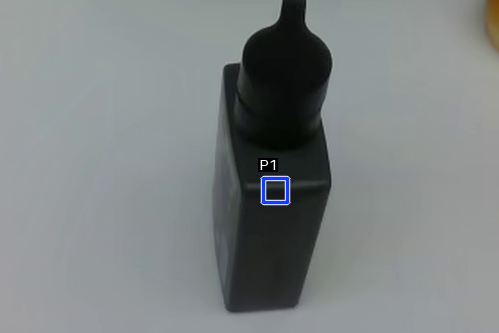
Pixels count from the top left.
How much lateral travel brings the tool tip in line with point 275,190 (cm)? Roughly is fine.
2 centimeters right.
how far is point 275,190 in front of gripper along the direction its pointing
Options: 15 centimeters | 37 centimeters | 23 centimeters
15 centimeters
